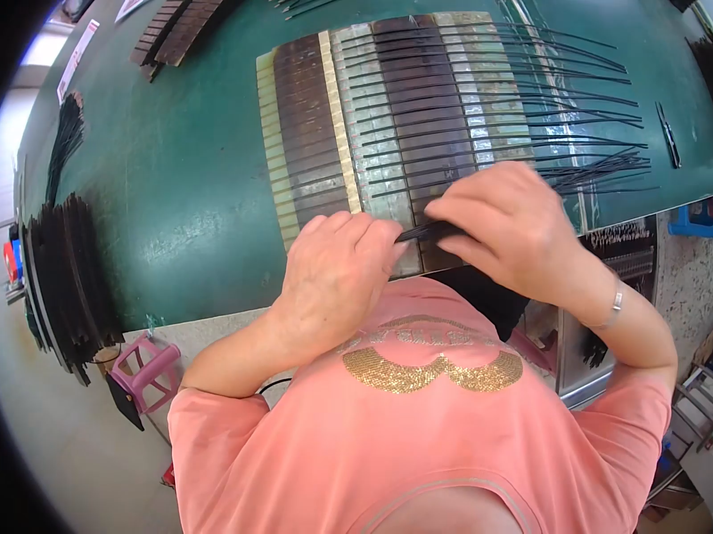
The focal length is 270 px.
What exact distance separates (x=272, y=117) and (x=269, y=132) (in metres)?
0.017

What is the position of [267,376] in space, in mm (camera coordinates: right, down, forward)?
(-85, 102, 233)

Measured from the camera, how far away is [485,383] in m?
0.183

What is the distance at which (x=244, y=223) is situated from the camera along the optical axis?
278 mm

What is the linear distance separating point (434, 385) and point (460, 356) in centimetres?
3.7

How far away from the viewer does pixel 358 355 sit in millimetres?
217

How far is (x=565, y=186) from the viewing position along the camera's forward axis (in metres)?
0.212

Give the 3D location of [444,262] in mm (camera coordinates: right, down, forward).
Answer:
(85, -4, 257)

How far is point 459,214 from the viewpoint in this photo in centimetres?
16.5

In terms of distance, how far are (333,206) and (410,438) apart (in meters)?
0.205

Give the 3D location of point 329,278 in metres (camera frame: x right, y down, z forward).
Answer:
(-0.018, 0.007, 0.181)

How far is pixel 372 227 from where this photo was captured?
0.190 meters

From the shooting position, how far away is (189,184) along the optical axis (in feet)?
0.915

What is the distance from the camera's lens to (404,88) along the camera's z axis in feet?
0.701

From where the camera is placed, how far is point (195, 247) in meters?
0.298

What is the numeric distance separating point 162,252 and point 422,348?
13.76 inches

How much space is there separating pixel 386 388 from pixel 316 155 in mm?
209

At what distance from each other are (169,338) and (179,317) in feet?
4.298
